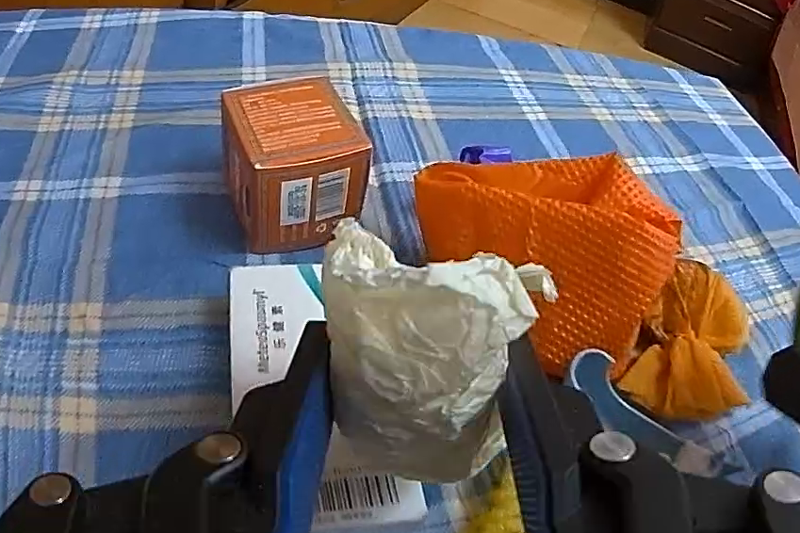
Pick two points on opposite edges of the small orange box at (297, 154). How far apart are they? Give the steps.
True size ≈ 6.5 cm
Endpoints: (285, 80), (312, 246)
Size in pixels = √((312 - 285)² + (246 - 80)²) = 168 px
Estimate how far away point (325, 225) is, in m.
0.216
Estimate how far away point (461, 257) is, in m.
0.192
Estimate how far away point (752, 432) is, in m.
0.187
